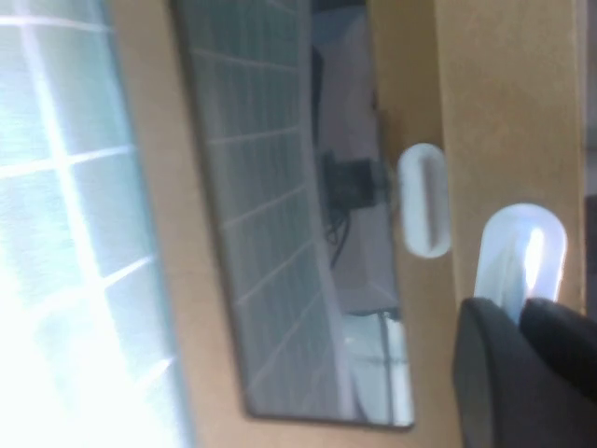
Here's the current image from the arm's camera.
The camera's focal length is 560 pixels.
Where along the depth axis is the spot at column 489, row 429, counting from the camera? 6.9 cm.
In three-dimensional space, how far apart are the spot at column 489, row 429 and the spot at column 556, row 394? 1.7 cm.
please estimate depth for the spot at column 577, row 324 10.0 cm.
